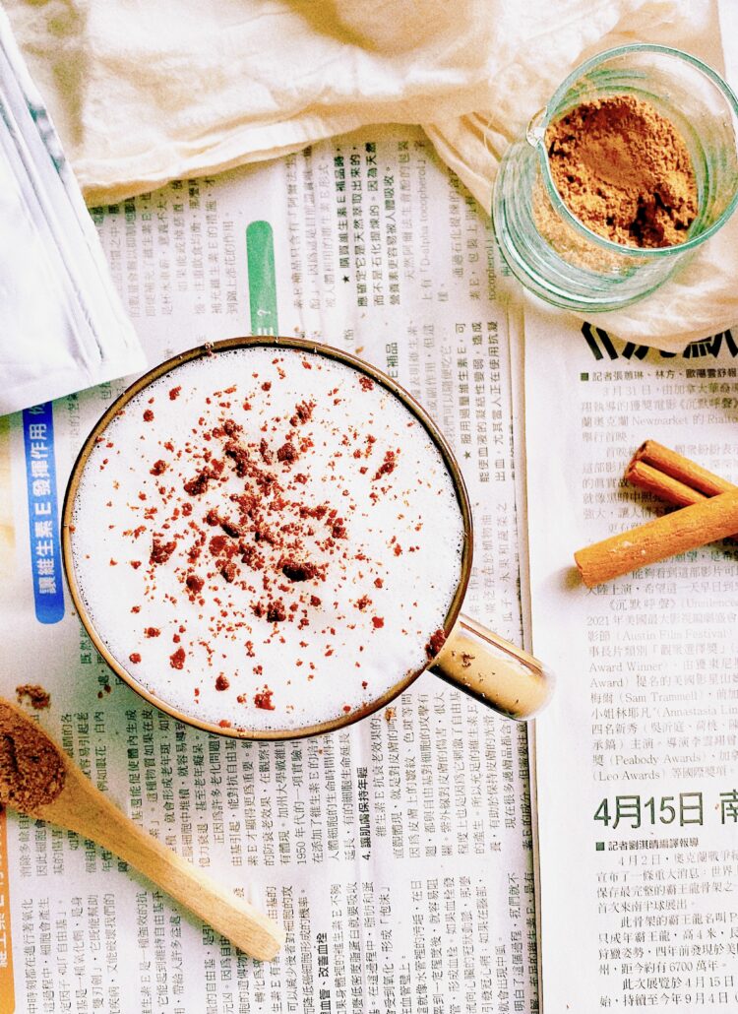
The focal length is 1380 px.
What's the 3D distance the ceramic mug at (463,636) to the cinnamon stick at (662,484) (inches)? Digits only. 3.3
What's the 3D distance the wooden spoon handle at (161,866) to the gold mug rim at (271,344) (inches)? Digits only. 5.4
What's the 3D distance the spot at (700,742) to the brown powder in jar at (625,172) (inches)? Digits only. 5.9
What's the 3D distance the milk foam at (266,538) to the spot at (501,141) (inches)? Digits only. 5.0
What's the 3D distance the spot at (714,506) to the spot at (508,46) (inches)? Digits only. 5.0
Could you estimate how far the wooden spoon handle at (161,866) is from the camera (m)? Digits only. 0.348
